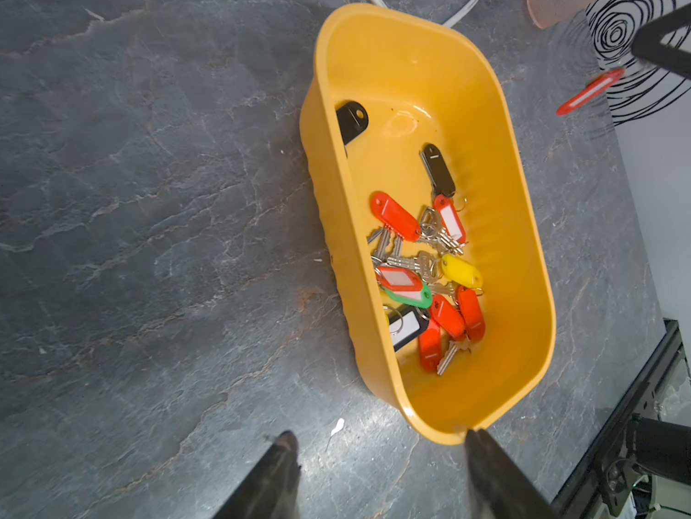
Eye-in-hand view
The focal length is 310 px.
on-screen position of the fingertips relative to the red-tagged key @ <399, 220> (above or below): below
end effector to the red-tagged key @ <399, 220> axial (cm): 17.0
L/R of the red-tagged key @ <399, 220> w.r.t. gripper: right
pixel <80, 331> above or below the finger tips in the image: above
